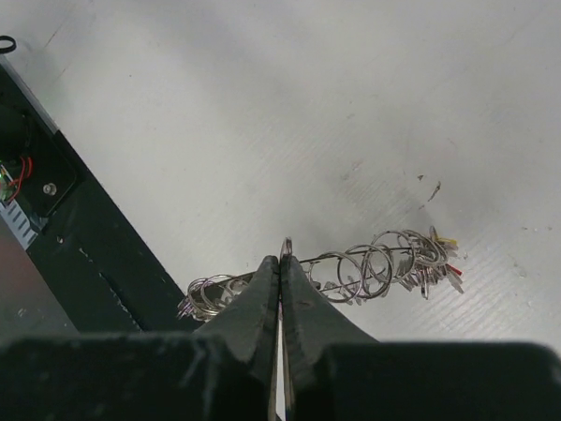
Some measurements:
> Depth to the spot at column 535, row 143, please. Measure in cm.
I'd say 29.5cm.
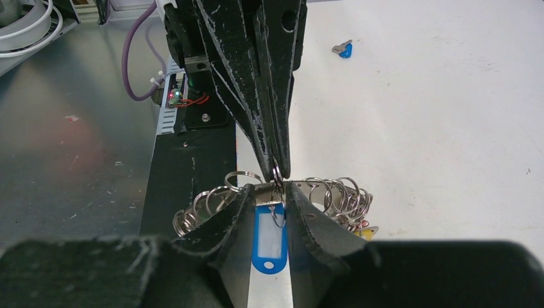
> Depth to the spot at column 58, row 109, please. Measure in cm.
I'd say 47.7cm.
